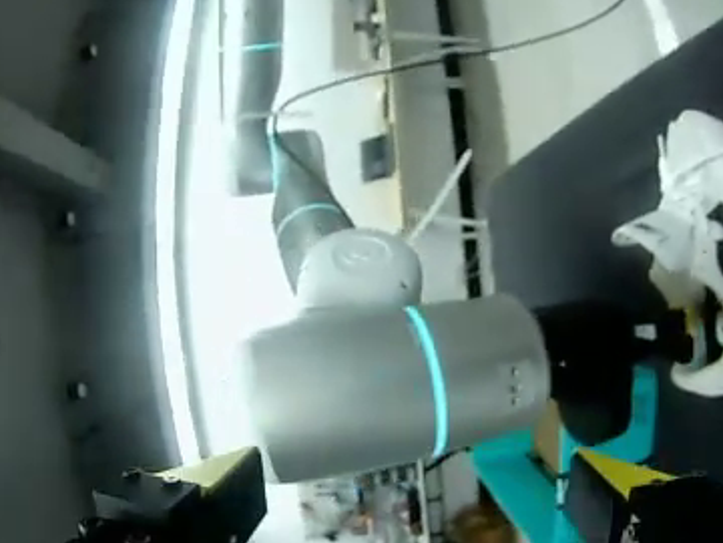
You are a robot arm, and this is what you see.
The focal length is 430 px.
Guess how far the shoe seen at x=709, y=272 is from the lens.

27 centimetres.

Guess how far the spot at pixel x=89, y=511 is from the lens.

234 centimetres.

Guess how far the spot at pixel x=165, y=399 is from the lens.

277 centimetres.

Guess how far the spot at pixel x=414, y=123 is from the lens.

344 centimetres.

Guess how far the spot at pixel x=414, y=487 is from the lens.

303 centimetres.

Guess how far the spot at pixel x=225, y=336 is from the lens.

329 centimetres.

